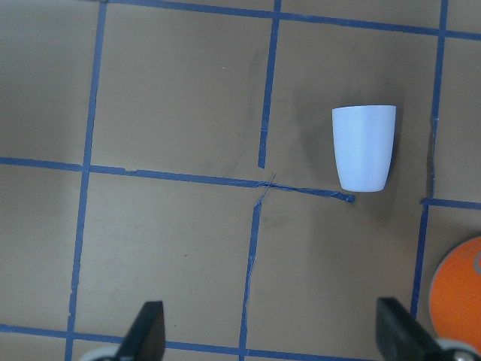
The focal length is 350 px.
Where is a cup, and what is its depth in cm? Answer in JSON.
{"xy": [363, 128], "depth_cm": 42.8}
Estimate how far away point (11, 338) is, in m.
0.493
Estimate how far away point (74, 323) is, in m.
0.493
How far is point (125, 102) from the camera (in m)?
0.488
